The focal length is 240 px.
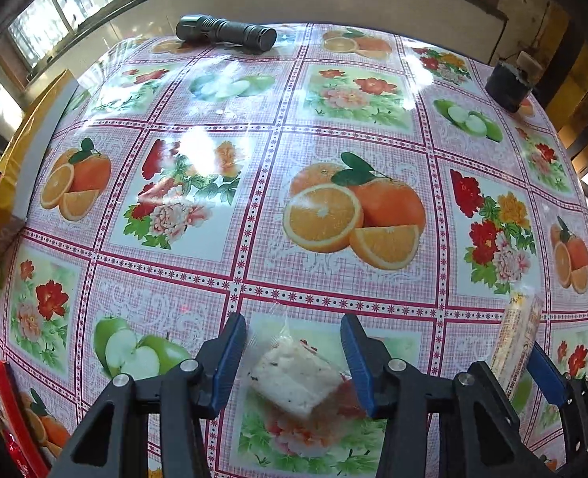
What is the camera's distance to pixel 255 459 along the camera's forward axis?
9.4 cm

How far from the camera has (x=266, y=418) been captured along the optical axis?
0.342ft

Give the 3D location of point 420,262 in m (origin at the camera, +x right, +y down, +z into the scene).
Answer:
(0.075, 0.013, 0.131)

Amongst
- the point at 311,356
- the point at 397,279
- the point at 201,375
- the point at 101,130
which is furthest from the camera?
the point at 101,130

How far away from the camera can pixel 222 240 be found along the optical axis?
0.141 m

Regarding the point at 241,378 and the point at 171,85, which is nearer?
the point at 241,378

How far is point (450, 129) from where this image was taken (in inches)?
6.66

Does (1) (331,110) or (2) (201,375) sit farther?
(1) (331,110)

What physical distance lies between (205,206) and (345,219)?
0.288 feet

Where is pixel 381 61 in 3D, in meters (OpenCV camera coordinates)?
(0.098, -0.204, 0.210)

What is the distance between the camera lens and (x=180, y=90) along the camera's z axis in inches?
7.65

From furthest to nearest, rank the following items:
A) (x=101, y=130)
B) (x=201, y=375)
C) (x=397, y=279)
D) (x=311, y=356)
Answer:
(x=101, y=130), (x=397, y=279), (x=311, y=356), (x=201, y=375)

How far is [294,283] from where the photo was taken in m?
0.130

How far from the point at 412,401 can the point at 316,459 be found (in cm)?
8.7

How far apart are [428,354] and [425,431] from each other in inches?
3.28

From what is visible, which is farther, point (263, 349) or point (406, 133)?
point (406, 133)

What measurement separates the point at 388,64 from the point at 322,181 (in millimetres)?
192

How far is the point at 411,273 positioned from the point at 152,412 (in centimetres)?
14.3

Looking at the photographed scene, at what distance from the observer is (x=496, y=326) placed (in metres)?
0.112

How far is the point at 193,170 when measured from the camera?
16.2 cm

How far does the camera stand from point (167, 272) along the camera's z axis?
0.135m

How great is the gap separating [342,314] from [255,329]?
4.7 cm

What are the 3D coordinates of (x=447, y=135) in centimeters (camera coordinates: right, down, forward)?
(13.2, -9.2, 16.7)
